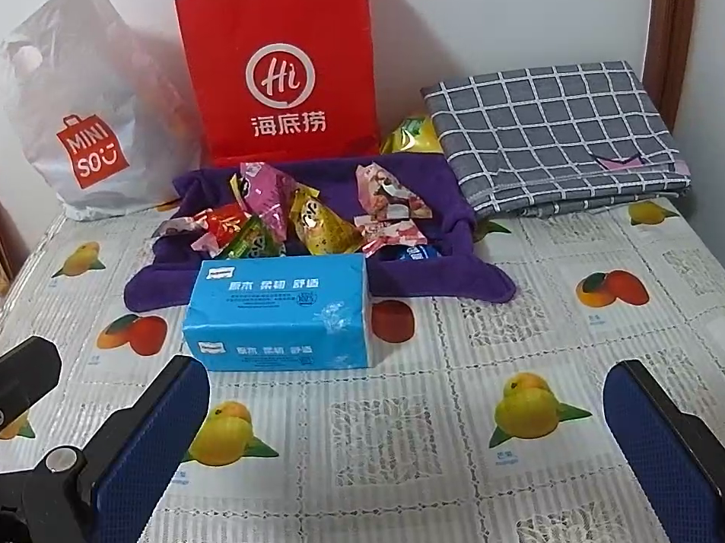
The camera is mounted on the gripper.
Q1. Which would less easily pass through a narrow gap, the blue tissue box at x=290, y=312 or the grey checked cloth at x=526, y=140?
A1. The grey checked cloth

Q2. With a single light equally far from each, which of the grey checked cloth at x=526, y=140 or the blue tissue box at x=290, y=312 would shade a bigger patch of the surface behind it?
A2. The grey checked cloth

